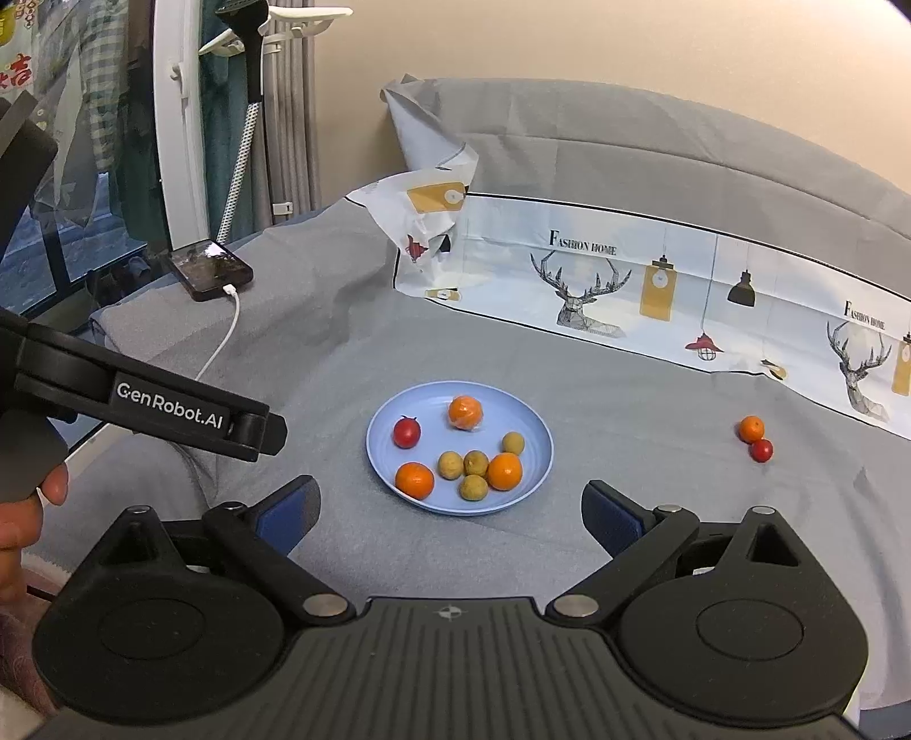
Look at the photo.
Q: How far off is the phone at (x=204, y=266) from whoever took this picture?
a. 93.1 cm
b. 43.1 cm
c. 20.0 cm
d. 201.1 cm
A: b.
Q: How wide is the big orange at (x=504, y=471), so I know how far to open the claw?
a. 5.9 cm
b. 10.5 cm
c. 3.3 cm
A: c.
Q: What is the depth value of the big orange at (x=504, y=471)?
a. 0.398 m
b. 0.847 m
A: a.
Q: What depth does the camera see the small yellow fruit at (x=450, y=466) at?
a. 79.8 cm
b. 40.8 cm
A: b.
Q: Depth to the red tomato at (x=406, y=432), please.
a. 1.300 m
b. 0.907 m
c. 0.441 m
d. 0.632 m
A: c.
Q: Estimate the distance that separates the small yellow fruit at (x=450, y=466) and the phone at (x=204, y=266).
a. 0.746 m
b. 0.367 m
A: b.
